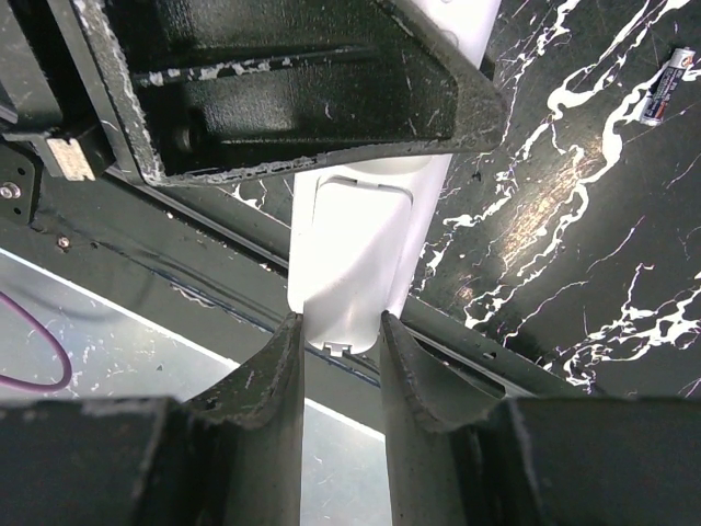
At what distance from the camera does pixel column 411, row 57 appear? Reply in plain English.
The distance between the lens and pixel column 411, row 57 is 9.0 centimeters.
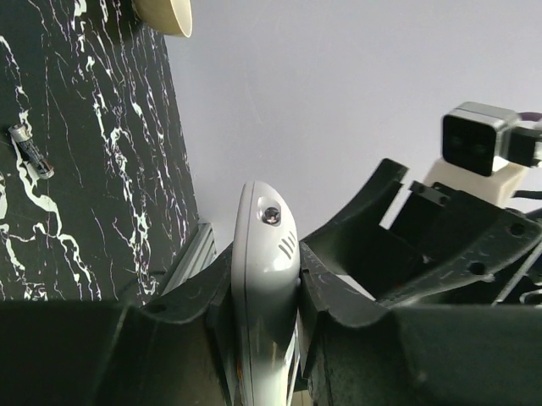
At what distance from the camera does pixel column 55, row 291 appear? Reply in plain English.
The distance between the lens and pixel column 55, row 291 is 26.0 centimeters.
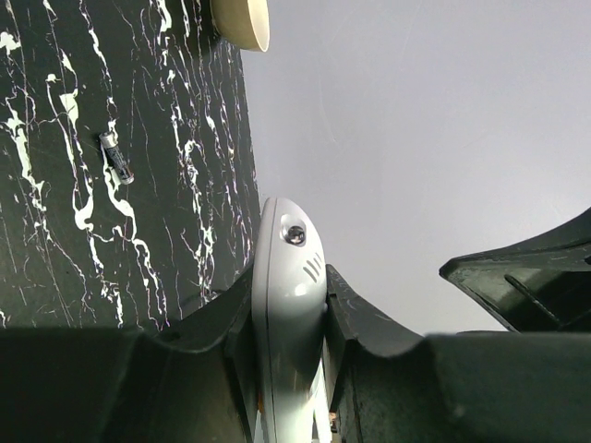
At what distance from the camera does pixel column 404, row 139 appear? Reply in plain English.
The distance between the lens and pixel column 404, row 139 is 68.4 centimeters.
